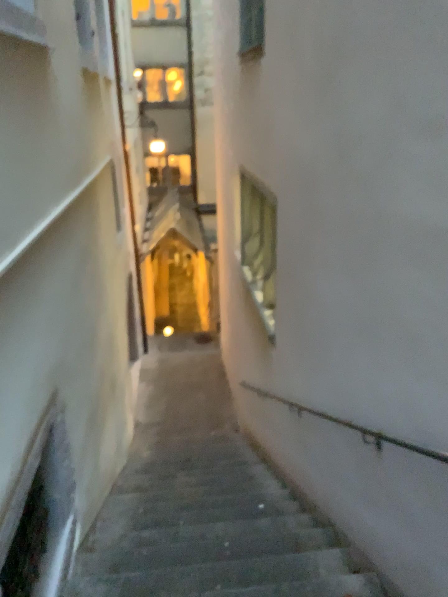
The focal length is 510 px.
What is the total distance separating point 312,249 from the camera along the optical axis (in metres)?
3.31

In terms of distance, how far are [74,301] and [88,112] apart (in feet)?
6.40

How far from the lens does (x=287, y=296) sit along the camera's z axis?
3.98 metres

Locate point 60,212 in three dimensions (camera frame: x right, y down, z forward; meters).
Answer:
(-0.98, -0.48, 3.05)

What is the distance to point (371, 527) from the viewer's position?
8.30 ft

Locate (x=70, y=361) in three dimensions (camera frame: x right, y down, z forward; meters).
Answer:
(-0.95, 0.43, 3.13)

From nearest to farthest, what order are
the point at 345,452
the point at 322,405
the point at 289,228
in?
the point at 345,452, the point at 322,405, the point at 289,228

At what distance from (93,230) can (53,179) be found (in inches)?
49.3

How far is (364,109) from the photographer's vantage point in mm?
2297

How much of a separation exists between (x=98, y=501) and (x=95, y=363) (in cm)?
114

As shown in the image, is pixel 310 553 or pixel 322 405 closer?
pixel 310 553

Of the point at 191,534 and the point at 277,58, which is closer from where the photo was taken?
the point at 191,534

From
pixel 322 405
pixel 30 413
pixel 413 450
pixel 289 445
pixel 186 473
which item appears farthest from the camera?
pixel 186 473

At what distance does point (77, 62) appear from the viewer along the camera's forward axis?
159 inches

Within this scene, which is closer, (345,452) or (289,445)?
(345,452)

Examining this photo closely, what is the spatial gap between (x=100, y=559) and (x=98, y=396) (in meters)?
1.31

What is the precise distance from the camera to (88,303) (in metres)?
3.90

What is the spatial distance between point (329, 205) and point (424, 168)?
1.14 m

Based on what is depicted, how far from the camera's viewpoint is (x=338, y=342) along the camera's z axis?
294cm

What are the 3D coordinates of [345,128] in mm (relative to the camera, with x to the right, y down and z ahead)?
(618, -827, 2557)

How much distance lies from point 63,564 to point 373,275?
7.64 feet

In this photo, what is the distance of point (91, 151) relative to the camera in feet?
14.3

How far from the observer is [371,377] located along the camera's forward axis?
2.46m
